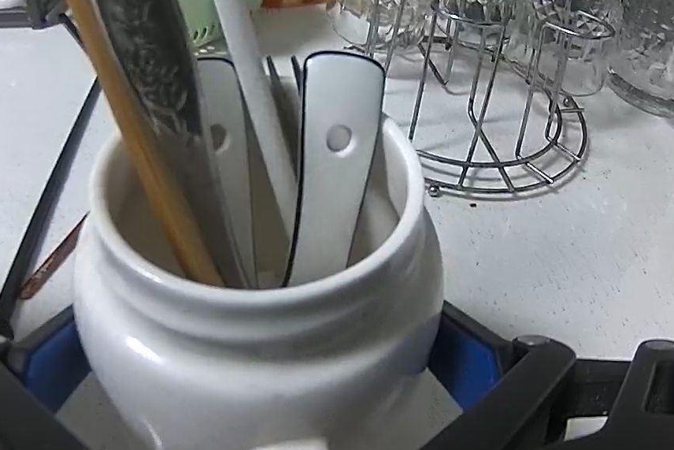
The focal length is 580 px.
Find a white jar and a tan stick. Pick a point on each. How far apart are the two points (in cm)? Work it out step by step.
White jar: at (218, 378), depth ≈ 8.6 cm
Tan stick: at (170, 207), depth ≈ 10.5 cm
Difference across the image ≈ 2.7 cm
Depth difference = 10.5 − 8.6 = 1.9 cm
Distance = √(difference across the image² + depth difference²) = √(2.7² + 1.9²) = 3.3 cm
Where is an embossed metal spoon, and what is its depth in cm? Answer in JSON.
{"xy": [144, 23], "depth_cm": 9.5}
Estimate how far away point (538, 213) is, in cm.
27.4
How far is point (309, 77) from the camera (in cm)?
11.1
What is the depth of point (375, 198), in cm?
11.6
